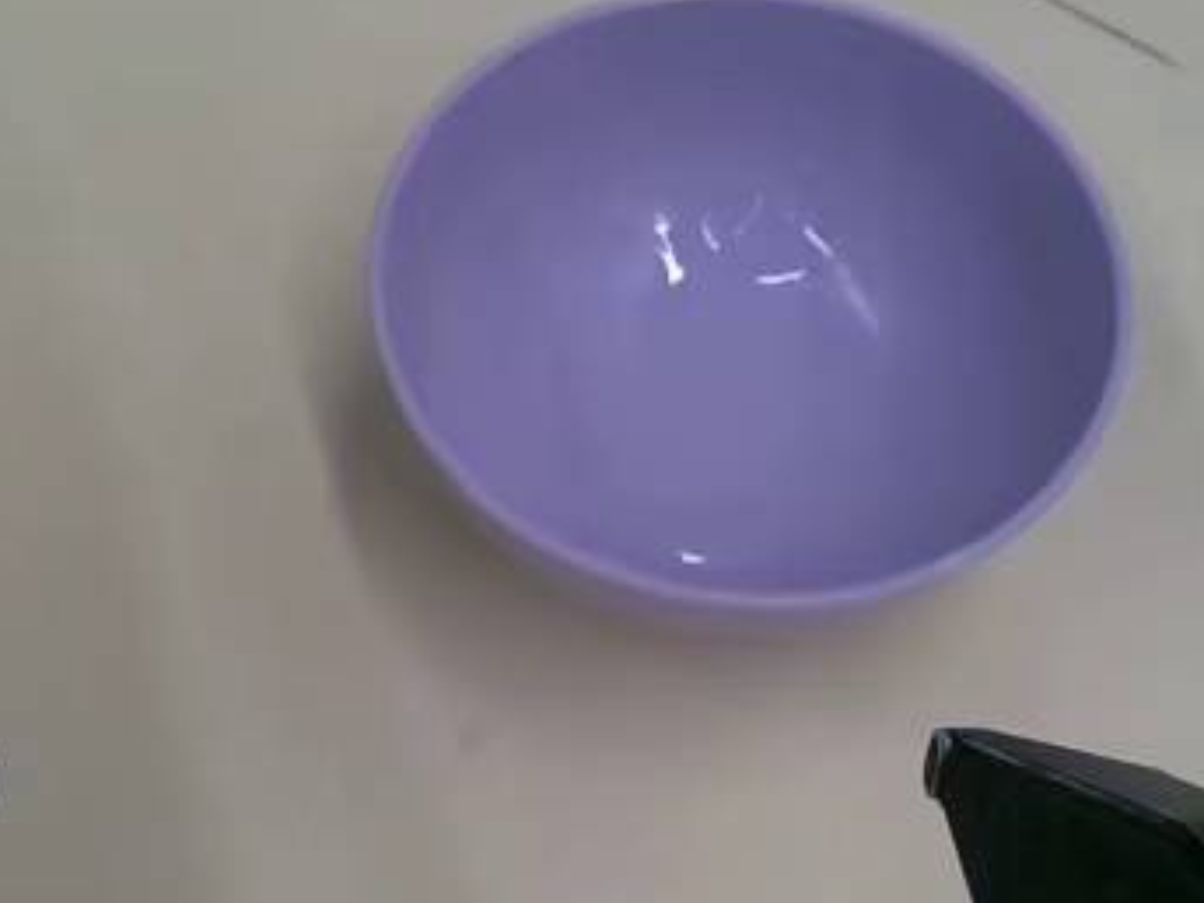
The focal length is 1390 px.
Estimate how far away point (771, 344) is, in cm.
27.4
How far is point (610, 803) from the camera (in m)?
0.249
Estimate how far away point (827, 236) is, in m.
0.276
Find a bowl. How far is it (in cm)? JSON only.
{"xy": [754, 285], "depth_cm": 27.8}
